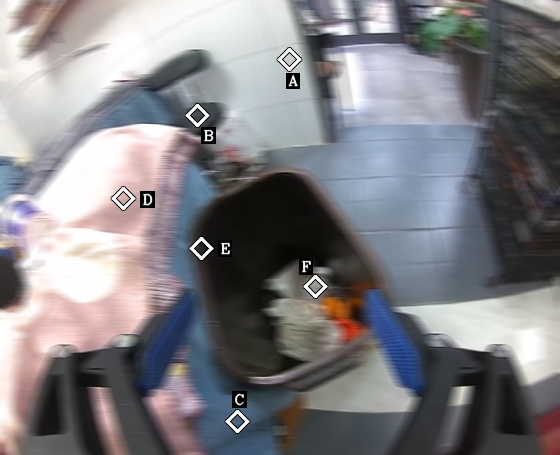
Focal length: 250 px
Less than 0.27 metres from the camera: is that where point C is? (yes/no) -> Yes.
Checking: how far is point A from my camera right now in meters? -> 0.919 metres.
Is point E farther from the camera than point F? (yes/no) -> No.
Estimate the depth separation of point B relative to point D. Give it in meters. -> 0.713 metres.
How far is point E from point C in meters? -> 0.243 metres.
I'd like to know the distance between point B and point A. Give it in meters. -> 0.480 metres.
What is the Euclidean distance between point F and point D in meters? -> 0.413 metres.
